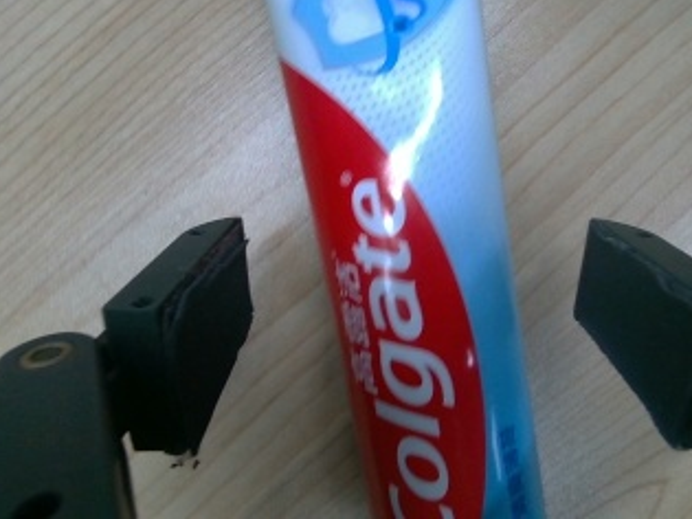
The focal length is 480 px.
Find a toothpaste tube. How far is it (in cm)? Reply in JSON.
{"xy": [383, 49], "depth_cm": 9.0}
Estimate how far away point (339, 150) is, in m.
0.09
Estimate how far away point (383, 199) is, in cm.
8.8
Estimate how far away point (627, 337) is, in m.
0.09
